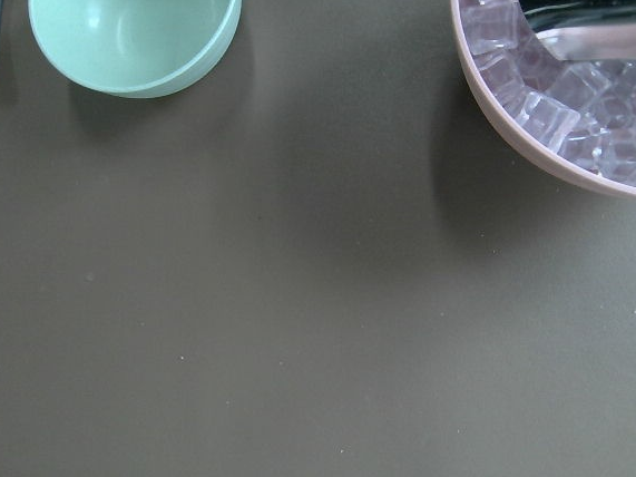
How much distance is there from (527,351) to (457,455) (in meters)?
0.074

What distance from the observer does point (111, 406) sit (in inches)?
13.37

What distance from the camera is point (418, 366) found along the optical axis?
31.5 cm

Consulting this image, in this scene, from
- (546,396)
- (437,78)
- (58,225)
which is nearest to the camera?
(546,396)

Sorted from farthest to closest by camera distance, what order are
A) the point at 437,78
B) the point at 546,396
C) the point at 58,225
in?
1. the point at 58,225
2. the point at 437,78
3. the point at 546,396

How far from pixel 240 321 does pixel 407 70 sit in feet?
0.637

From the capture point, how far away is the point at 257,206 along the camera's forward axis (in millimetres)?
338

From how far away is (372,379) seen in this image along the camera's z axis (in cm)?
31.8

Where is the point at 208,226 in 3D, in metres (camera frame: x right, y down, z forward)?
(-0.073, -0.008, 0.341)

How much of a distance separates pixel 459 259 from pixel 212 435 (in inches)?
7.52

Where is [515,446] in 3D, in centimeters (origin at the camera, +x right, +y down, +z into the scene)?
(11.4, 12.1, 30.4)

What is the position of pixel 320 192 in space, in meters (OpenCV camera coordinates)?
(0.001, -0.030, 0.333)

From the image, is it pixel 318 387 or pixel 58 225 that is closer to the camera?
pixel 318 387

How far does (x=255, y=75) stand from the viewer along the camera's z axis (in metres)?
0.346

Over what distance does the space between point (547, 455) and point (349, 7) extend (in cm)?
30.3

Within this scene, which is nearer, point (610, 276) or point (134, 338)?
point (610, 276)

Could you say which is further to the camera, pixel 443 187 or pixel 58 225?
pixel 58 225

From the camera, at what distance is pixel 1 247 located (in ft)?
1.184

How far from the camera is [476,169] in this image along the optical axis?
1.050 ft

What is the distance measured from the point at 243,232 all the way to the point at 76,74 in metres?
0.140

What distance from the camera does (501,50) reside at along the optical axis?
0.262 m

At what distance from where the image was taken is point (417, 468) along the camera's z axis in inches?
12.22

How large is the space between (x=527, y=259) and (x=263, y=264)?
162mm
